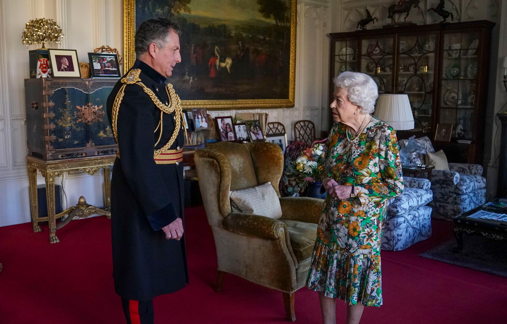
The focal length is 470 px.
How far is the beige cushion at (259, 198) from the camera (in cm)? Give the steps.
Opposite edges: (230, 200), (279, 200)
Real span ≈ 34.8 cm
Apparent span = 279 − 230 = 49 px
Distance from the camera = focal length × real span ÷ apparent span = 470 × 34.8 ÷ 49 = 333.8 cm
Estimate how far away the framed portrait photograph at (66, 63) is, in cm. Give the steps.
Opposite edges: (51, 62), (78, 62)
Real span ≈ 27.4 cm
Apparent span = 78 − 51 = 27 px
Distance from the camera = focal length × real span ÷ apparent span = 470 × 27.4 ÷ 27 = 477.0 cm
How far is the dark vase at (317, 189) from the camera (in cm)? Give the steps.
Opposite edges: (307, 192), (326, 192)
Real span ≈ 17.2 cm
Apparent span = 326 − 307 = 19 px
Distance from the camera = focal length × real span ÷ apparent span = 470 × 17.2 ÷ 19 = 425.5 cm
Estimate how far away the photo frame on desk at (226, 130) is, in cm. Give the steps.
Opposite edges: (223, 116), (227, 141)
Real span ≈ 34.9 cm
Apparent span = √((227 − 223)² + (141 − 116)²) = 25 px
Distance from the camera = focal length × real span ÷ apparent span = 470 × 34.9 ÷ 25 = 656.1 cm
